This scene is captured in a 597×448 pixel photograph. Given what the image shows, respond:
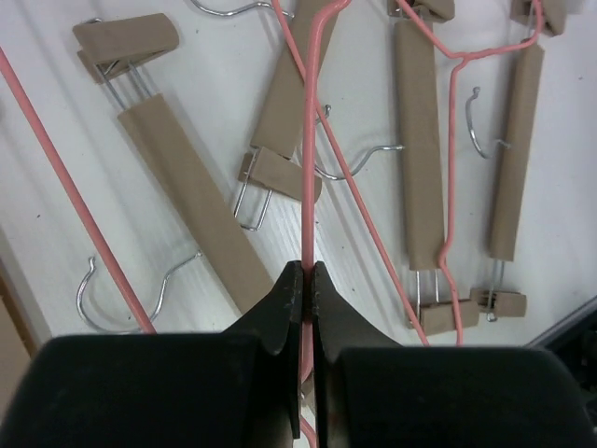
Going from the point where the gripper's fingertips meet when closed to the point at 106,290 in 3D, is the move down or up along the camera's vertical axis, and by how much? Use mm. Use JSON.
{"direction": "down", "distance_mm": 21}

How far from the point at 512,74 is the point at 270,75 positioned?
22.2 cm

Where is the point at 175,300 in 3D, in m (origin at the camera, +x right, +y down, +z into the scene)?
(-0.082, 0.048, 0.233)

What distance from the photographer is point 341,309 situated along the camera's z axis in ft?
0.307

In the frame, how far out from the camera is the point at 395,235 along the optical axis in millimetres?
285

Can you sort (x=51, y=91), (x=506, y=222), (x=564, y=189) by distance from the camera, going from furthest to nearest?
(x=564, y=189), (x=506, y=222), (x=51, y=91)

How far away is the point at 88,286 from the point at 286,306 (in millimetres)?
174

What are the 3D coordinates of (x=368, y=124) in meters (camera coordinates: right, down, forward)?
(0.050, -0.075, 0.275)

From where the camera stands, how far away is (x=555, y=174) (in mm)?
345

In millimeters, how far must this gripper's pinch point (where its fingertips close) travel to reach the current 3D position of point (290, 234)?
109

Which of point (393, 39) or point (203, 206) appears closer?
point (203, 206)

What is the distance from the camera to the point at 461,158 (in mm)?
305

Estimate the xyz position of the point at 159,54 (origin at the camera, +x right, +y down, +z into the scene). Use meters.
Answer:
(-0.088, -0.104, 0.222)

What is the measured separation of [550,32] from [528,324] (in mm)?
269

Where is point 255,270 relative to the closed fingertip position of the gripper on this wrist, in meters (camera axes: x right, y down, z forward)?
(-0.032, 0.010, 0.086)

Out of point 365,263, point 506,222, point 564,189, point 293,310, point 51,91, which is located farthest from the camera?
point 564,189

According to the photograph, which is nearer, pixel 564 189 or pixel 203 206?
pixel 203 206

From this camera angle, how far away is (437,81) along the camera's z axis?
29.3cm

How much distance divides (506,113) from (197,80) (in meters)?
0.262

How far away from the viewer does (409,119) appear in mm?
270

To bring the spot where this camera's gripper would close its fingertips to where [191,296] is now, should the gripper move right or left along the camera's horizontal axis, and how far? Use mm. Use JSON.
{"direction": "left", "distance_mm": 73}

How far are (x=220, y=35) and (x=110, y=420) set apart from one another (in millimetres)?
253

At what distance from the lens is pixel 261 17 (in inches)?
9.62

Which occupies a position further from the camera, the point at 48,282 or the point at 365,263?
the point at 365,263

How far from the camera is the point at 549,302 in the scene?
0.347 m

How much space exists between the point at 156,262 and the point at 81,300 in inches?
1.85

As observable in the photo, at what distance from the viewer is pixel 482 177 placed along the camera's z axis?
1.027ft
